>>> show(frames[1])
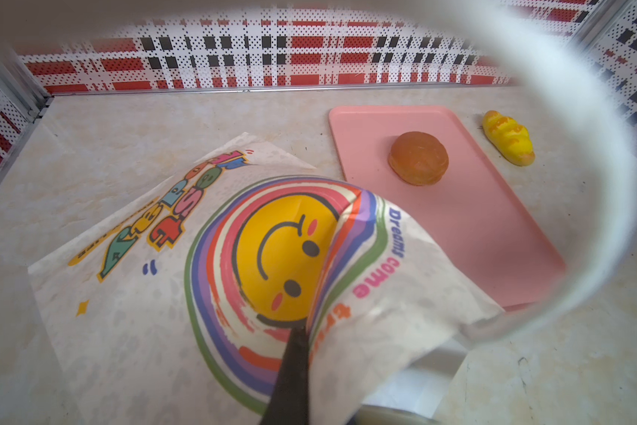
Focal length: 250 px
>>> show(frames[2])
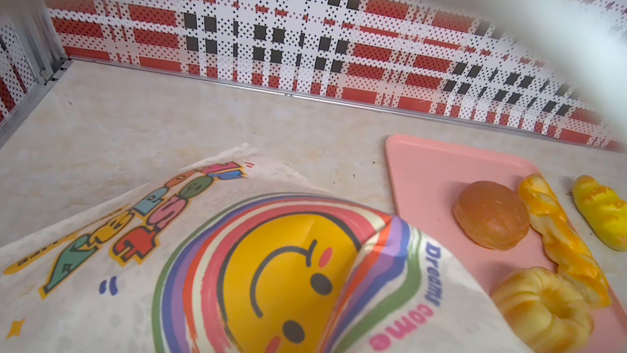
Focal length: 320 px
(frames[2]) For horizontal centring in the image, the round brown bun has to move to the left.
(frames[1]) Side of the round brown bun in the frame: right.
